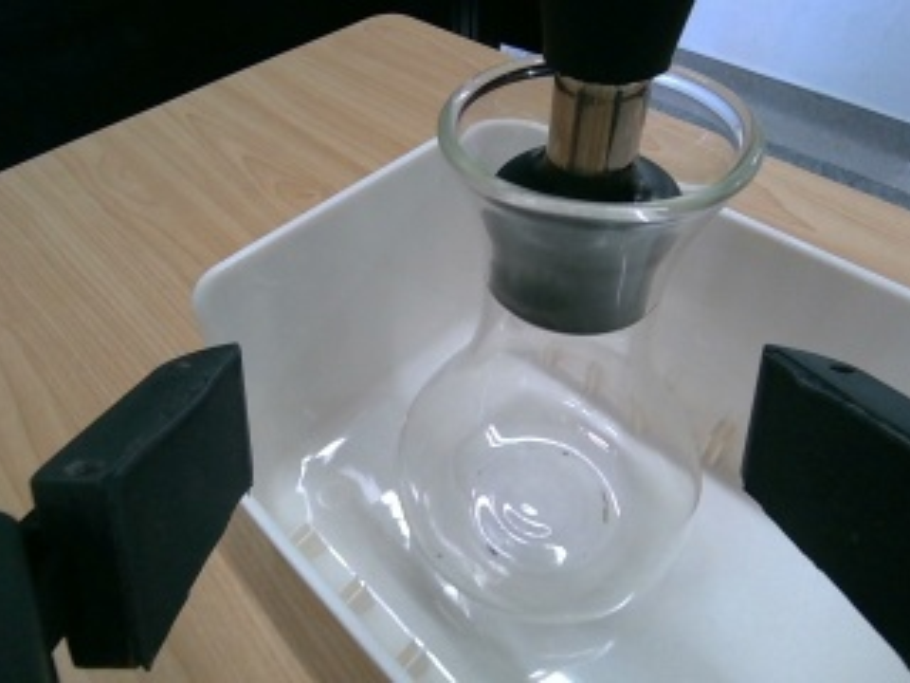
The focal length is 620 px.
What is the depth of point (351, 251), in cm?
19.8
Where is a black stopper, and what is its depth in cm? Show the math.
Position in the image: (609, 35)
Edges: (544, 42), (678, 42)
Apparent size = 678 - 544 = 134 px
Real size ≈ 1.9 cm
Distance from the camera = focal length · real size / apparent size = 620 · 1.9 / 134 = 8.8 cm
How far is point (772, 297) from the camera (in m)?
0.173
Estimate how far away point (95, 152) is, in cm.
38.9
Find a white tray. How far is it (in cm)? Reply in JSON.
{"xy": [339, 300], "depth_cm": 20.4}
